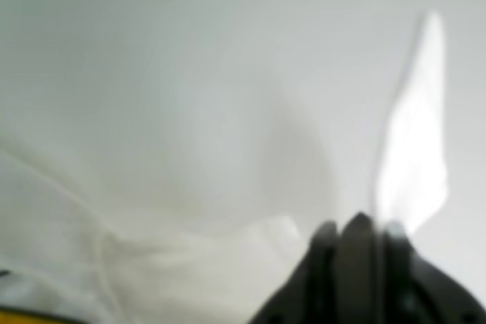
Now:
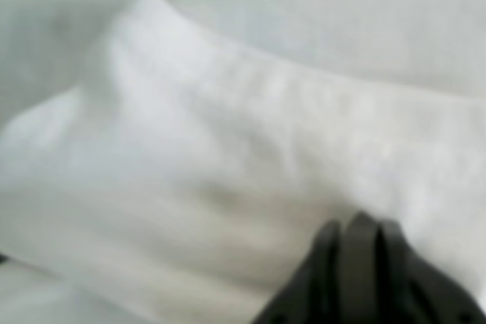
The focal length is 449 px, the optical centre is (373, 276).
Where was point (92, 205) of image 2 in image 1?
out of view
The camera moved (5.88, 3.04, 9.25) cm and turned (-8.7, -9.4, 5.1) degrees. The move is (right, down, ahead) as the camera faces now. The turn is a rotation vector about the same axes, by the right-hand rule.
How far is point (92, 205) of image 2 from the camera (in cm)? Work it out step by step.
Same point in image 1: out of view, so can't triangulate
Depth ≈ 12.7 cm
